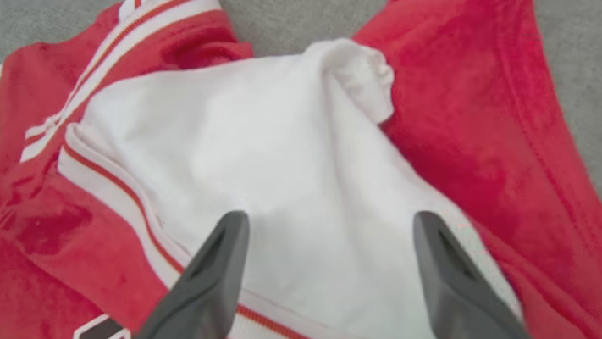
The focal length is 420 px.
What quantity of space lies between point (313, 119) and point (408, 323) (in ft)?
0.194

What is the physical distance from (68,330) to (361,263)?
0.318 ft

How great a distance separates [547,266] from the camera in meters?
0.128

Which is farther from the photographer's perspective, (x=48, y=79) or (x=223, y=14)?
(x=48, y=79)

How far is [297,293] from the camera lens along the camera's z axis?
0.352 ft

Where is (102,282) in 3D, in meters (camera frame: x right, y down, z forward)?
(-0.062, 0.035, 0.130)

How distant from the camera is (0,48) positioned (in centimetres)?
22.3

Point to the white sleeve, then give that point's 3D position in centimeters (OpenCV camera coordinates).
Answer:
(292, 169), at (-0.2, 0.0, 11.2)

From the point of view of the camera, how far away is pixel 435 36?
0.480 feet

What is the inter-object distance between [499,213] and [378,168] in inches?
2.08

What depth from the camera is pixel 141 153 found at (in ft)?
0.393

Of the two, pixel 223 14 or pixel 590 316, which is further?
pixel 223 14

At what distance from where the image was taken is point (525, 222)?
0.438ft

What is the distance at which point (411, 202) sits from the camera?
0.110m

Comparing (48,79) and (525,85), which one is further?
(48,79)

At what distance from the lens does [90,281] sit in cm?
13.1

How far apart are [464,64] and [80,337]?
15.7 cm

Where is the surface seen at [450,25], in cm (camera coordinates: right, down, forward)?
(5.3, -5.1, 14.7)
